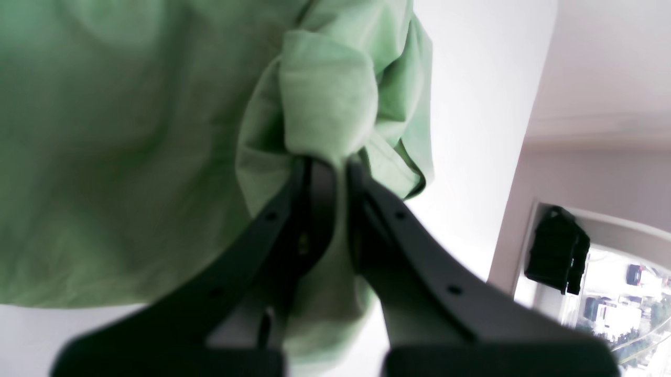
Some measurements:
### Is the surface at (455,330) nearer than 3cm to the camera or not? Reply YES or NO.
NO

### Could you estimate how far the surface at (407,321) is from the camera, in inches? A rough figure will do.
The depth is 3in.

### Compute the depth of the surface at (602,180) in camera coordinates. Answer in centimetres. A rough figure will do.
Roughly 133cm from the viewpoint.

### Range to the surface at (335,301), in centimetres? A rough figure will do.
Somewhere near 10cm.

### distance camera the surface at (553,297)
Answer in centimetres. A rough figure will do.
136cm.

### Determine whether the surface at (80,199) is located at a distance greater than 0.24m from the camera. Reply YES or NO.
NO

